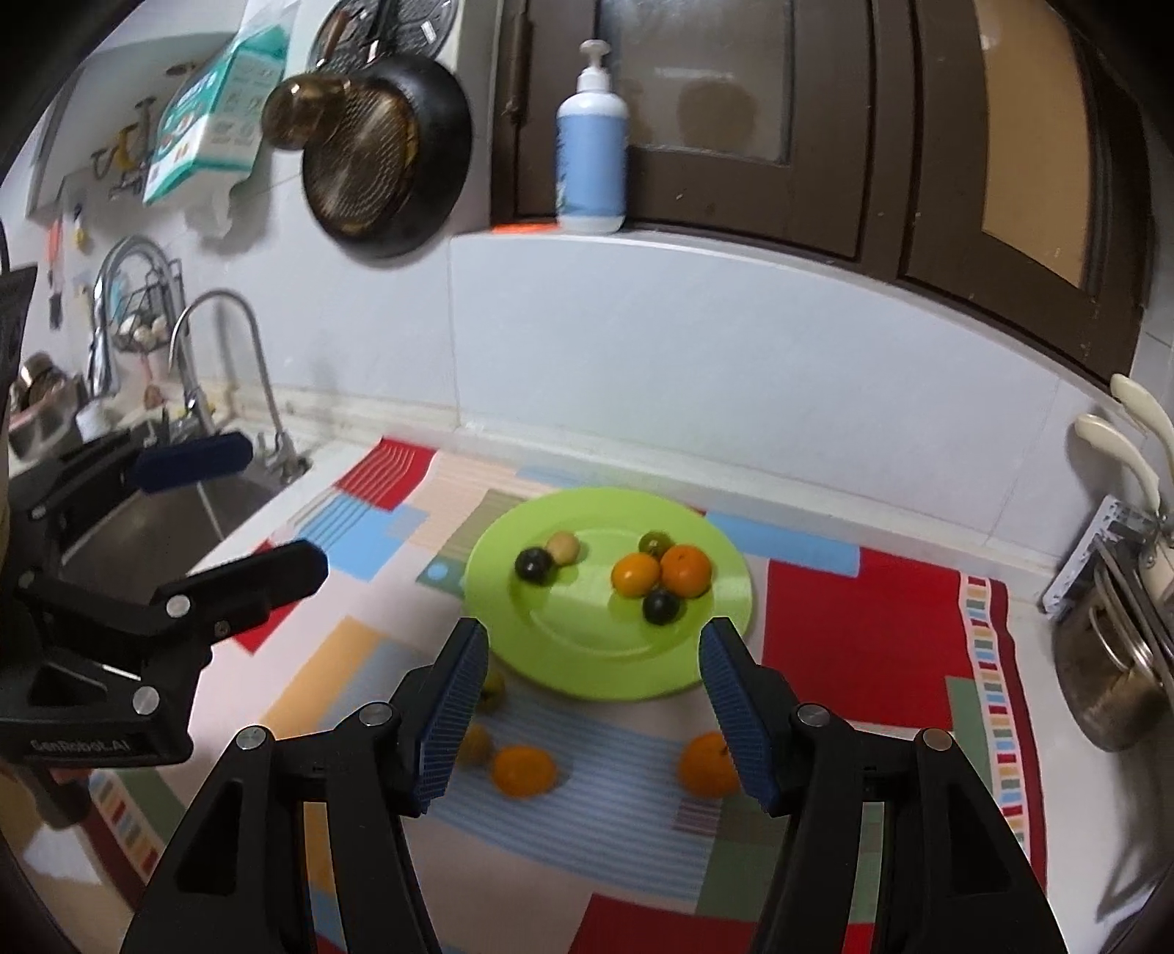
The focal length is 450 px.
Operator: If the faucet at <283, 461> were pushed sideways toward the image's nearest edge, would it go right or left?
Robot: left
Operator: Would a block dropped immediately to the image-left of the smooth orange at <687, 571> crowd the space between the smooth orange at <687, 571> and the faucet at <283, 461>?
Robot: yes
